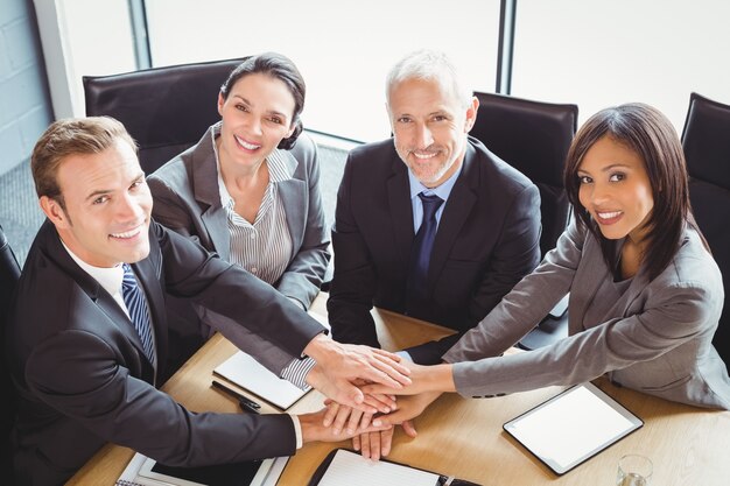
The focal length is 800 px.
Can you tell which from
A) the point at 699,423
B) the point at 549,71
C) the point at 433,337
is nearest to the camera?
the point at 699,423

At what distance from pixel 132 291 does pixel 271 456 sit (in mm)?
506

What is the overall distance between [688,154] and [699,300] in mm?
665

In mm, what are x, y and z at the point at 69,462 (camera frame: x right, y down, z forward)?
(-638, 473, 1725)

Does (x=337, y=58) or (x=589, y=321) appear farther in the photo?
(x=337, y=58)

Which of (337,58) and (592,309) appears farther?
(337,58)

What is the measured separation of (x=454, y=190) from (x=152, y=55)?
11.1ft

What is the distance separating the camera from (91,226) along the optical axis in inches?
67.6

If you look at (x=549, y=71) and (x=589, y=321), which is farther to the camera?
(x=549, y=71)

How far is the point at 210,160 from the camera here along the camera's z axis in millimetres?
2367

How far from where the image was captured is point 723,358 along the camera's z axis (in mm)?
2250

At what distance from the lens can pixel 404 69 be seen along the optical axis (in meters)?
2.14

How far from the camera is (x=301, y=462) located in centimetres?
173

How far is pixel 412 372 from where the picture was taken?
190cm

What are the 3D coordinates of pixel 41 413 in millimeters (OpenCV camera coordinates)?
(-716, 377, 1769)

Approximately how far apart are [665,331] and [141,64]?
397 centimetres

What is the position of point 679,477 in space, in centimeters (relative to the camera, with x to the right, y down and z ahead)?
(65, 48, 165)

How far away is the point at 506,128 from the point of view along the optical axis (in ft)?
7.95

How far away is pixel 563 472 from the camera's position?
167 cm

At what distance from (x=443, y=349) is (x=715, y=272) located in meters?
0.68

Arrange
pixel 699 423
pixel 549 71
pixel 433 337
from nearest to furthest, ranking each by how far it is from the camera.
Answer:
pixel 699 423
pixel 433 337
pixel 549 71

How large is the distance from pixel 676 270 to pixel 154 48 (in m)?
4.01

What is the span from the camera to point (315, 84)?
15.4 feet
